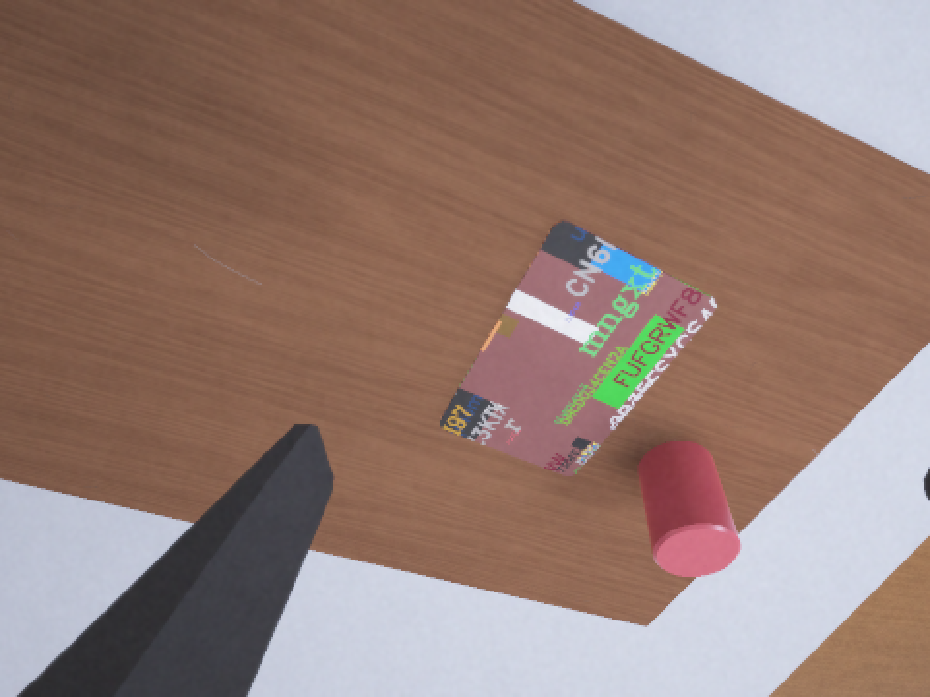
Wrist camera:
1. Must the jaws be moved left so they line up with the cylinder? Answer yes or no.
No.
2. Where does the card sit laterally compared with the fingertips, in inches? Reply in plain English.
The side-to-side move that centers the gripper on the card is 0.3 inches to the left.
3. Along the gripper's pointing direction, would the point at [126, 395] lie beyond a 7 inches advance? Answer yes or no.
No.
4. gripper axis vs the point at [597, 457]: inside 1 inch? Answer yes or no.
No.
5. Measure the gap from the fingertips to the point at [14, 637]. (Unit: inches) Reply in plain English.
The straight-line distance between the gripper tips and the point at [14, 637] is 14.4 inches.
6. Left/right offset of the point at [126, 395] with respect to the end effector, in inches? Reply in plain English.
Relative to the jaws, the side-to-side position of the point at [126, 395] is 6.1 inches to the left.
